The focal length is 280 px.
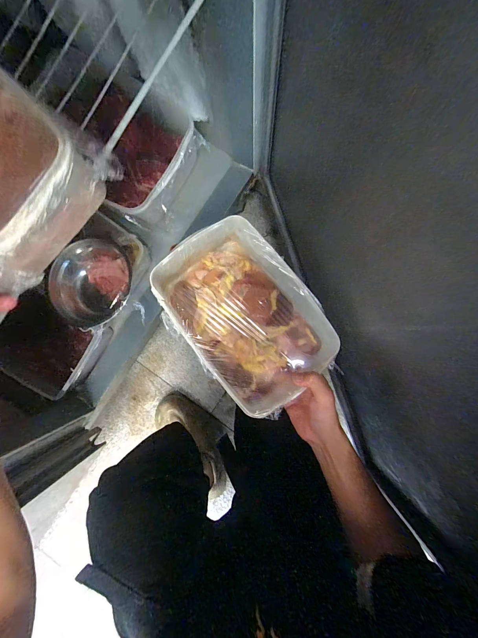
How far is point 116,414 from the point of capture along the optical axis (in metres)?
0.82

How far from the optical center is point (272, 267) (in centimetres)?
45.6

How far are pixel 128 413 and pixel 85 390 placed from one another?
9.70 inches

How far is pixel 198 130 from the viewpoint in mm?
569

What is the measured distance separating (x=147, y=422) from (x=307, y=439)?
565 mm

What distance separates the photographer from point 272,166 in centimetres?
56.1

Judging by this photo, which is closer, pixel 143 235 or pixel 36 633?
pixel 143 235

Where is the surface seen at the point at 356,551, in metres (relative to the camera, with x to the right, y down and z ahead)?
(0.152, 0.301, 0.359)

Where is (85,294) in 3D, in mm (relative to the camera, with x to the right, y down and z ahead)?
(-306, -48, 554)

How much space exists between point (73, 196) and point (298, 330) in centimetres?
35.2

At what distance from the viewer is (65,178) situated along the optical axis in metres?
0.23

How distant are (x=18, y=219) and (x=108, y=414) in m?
0.72

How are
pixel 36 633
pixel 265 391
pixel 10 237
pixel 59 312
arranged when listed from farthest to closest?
pixel 36 633, pixel 59 312, pixel 265 391, pixel 10 237

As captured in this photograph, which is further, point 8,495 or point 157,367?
point 157,367

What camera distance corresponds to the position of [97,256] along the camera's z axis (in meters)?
0.53

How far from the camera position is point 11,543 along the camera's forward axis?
24.8 centimetres

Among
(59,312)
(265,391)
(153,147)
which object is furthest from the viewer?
(153,147)

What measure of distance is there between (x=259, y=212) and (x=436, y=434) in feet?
2.22

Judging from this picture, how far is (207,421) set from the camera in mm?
785

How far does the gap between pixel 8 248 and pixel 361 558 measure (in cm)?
51.9

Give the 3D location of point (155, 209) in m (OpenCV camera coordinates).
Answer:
(-0.171, -0.223, 0.563)

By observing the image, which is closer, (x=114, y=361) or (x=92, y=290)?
(x=92, y=290)

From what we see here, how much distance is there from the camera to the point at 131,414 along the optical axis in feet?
2.70
